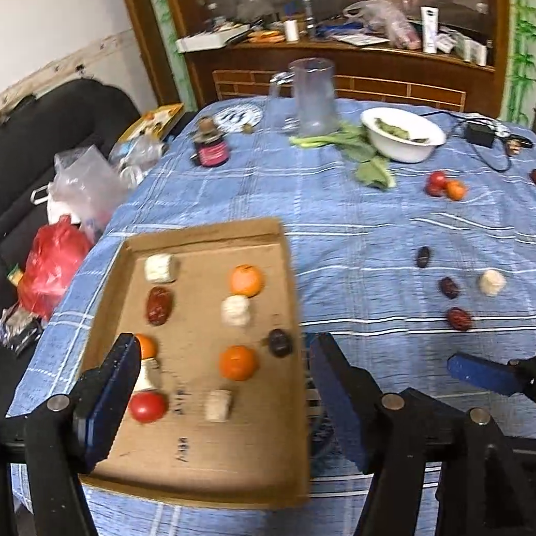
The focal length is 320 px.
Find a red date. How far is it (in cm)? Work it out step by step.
Pixel: (158, 304)
Edge pixels: (155, 326), (163, 286)
Apparent size = √((163 - 155)² + (326 - 286)²) = 41 px
Real size ≈ 4.5 cm
Distance from the camera = focal length × real size / apparent size = 320 × 4.5 / 41 = 35.1 cm
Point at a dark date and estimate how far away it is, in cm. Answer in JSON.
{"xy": [280, 342], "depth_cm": 28.0}
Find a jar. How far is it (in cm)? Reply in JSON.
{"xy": [210, 148], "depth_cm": 52.6}
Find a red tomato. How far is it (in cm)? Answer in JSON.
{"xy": [147, 406], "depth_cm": 25.2}
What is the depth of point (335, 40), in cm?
86.2
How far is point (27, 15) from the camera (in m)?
0.898
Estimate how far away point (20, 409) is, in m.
0.274
